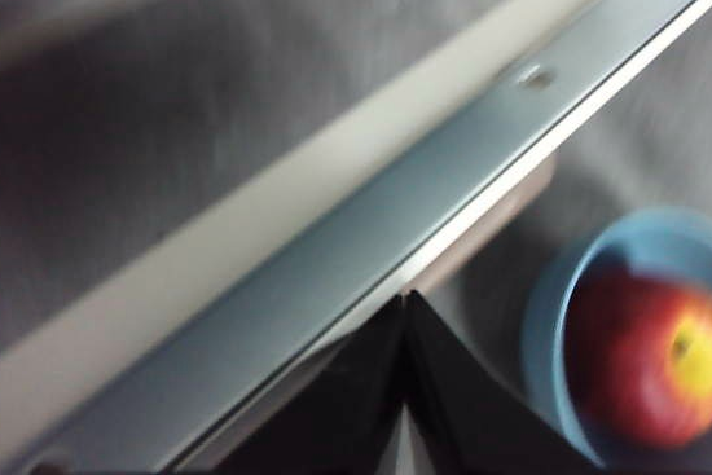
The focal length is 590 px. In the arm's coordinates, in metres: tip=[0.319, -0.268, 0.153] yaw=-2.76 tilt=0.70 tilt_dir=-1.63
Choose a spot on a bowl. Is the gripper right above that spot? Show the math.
Bowl: at (669, 242)
Spot straight below the gripper: (298, 315)
Offset right in the image: about 0.163 m
Offset up in the image: about 0.033 m
Image right, in the arm's axes = (cos(yaw), sin(yaw)) = (cos(-2.76), sin(-2.76)) = (-0.928, -0.372)
Image up, in the arm's axes = (-sin(yaw), cos(yaw)) = (0.372, -0.928)
Move = offset right * image right + offset up * image up = 0.163 * (-0.928, -0.372) + 0.033 * (0.372, -0.928) = (-0.139, -0.091) m
Goal = tip + move = (0.319, -0.268) + (-0.139, -0.091) = (0.180, -0.359) m
Length of the move = sqrt((-0.139)^2 + (-0.091)^2) = 0.166 m
Lined up (within 0.02 m)? 0.166 >= 0.02, so no
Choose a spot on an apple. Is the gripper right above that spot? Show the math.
Apple: at (655, 355)
Spot straight below the gripper: (298, 315)
Offset right in the image: about 0.130 m
Offset up in the image: about -0.015 m
Image right, in the arm's axes = (cos(yaw), sin(yaw)) = (cos(-2.76), sin(-2.76)) = (-0.928, -0.372)
Image up, in the arm's axes = (-sin(yaw), cos(yaw)) = (0.372, -0.928)
Move = offset right * image right + offset up * image up = 0.130 * (-0.928, -0.372) + (-0.015) * (0.372, -0.928) = (-0.126, -0.034) m
Goal = tip + move = (0.319, -0.268) + (-0.126, -0.034) = (0.193, -0.302) m
Length of the move = sqrt((-0.126)^2 + (-0.034)^2) = 0.131 m
Lined up (within 0.02 m)? 0.131 >= 0.02, so no
